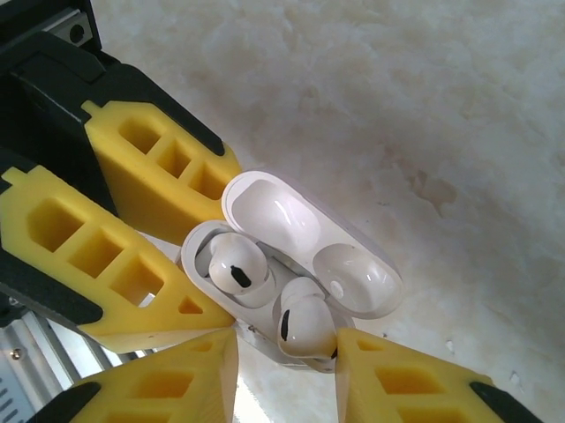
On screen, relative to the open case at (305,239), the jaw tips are lower.
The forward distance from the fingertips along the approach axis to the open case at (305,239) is 0.6in.
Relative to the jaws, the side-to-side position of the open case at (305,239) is 0.2in to the right.
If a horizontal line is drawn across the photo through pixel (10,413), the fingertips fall above it.
